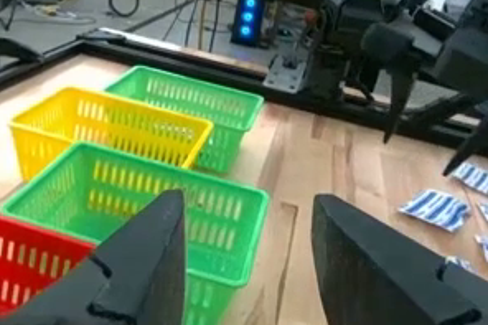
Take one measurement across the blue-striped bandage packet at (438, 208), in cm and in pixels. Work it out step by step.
Real span ≈ 5.3 cm
Endpoints: (414, 199), (464, 219)
Apparent span = √((464 − 414)² + (219 − 199)²) = 54 px
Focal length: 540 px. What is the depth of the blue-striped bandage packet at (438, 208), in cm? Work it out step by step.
Distance from the camera = focal length × real span / apparent span = 540 × 5.3 / 54 = 53.0 cm
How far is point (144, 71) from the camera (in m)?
0.634
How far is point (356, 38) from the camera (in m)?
0.707
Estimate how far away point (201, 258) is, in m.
0.407
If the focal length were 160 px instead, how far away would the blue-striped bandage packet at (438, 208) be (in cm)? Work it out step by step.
Distance from the camera = focal length × real span / apparent span = 160 × 5.3 / 54 = 15.7 cm
